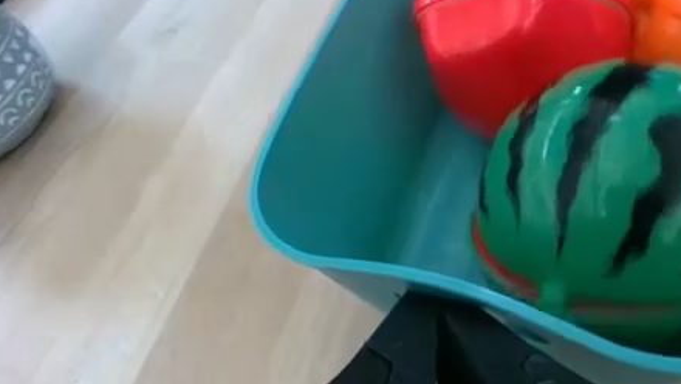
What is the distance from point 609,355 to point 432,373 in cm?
2.9

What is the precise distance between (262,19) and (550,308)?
0.244 metres

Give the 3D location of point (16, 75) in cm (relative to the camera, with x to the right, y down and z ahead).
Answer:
(-16.0, -5.7, 26.9)

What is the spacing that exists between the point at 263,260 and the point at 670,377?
0.140 meters

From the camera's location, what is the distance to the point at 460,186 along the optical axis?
0.163m

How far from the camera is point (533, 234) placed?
0.314 feet

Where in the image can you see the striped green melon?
(630,189)

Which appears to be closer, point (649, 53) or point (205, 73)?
point (649, 53)

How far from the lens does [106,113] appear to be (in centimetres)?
28.9

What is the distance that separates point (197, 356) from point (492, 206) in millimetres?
119

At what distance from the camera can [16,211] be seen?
26.3 centimetres

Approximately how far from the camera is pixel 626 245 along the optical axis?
3.40 inches

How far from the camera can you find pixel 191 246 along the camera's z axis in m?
0.205

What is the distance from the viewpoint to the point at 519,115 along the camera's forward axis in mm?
109

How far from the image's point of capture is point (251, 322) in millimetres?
173

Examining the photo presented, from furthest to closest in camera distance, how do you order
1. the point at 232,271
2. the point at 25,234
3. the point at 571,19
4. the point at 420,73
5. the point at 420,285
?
the point at 25,234 → the point at 232,271 → the point at 420,73 → the point at 571,19 → the point at 420,285

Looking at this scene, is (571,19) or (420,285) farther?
(571,19)

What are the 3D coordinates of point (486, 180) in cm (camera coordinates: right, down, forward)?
(3.3, -0.3, 11.0)
